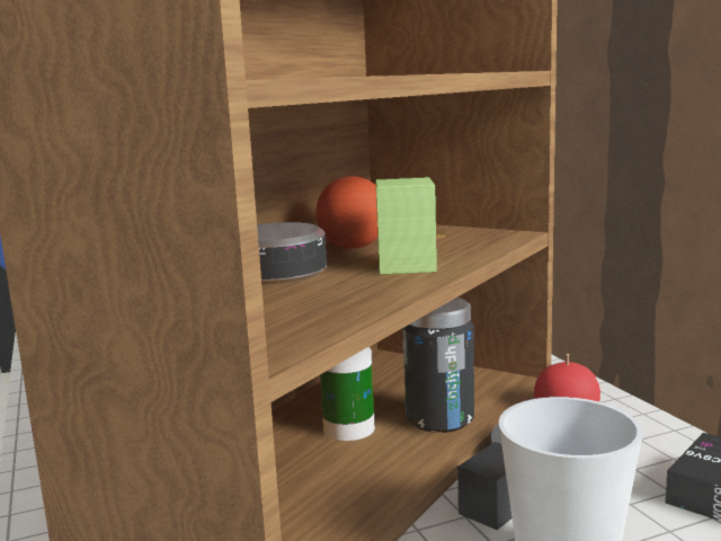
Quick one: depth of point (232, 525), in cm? 42.1 centimeters
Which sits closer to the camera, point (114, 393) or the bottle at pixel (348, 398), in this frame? Point (114, 393)
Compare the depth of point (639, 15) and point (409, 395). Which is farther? Point (639, 15)
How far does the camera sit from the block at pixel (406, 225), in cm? 59.7 centimeters
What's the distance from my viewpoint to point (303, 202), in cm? 74.3 centimeters
